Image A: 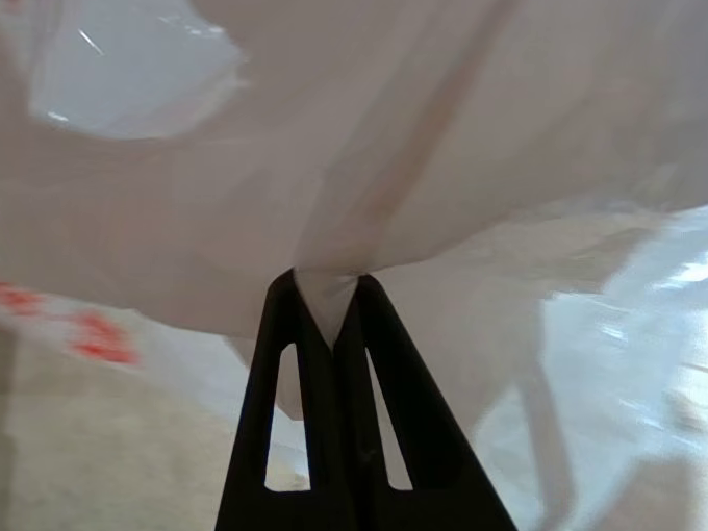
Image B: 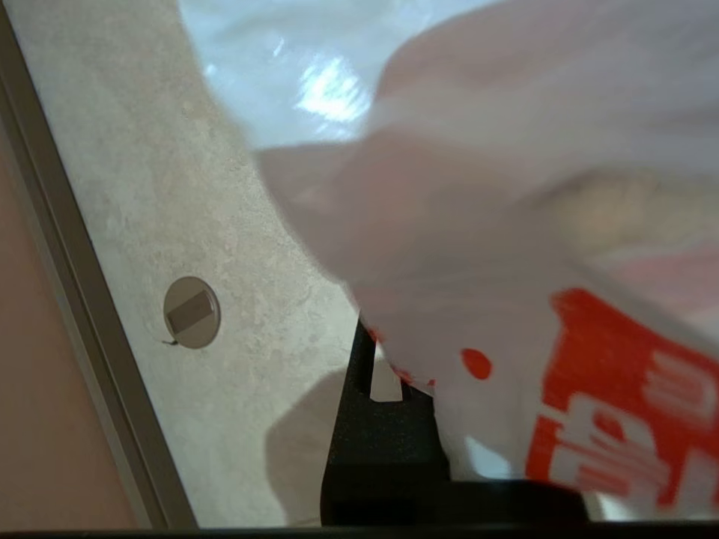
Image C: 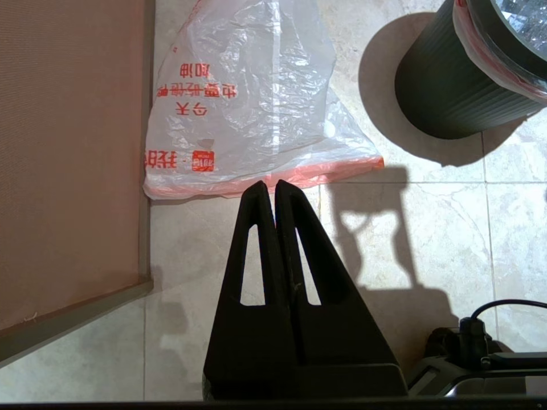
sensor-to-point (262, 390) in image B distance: 15.3 inches
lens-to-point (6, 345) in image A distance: 18.8 inches
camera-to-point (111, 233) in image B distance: 17.4 inches
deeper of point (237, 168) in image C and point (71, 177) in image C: point (237, 168) in image C
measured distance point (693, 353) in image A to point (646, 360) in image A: 1.2 inches
